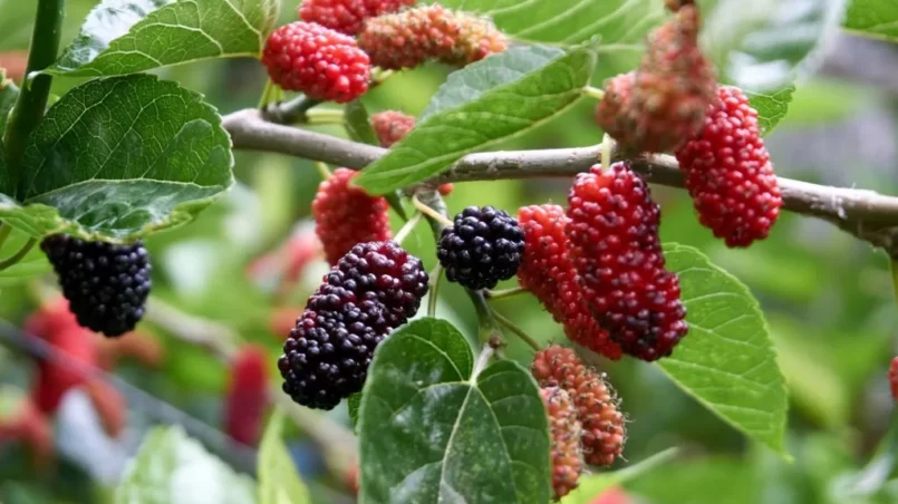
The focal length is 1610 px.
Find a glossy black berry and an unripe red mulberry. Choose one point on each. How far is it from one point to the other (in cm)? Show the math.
Glossy black berry: pixel (349, 322), depth ≈ 22.1 cm
Unripe red mulberry: pixel (625, 261), depth ≈ 21.2 cm
Gap in the image plane ≈ 3.8 cm
Depth gap = 22.1 − 21.2 = 0.9 cm
Distance = √(gap in the image plane² + depth gap²) = √(3.8² + 0.9²) = 3.9 cm
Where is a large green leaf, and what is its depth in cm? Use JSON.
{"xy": [483, 112], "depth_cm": 21.3}
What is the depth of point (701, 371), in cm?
26.1
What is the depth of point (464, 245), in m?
0.231
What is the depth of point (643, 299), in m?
0.213
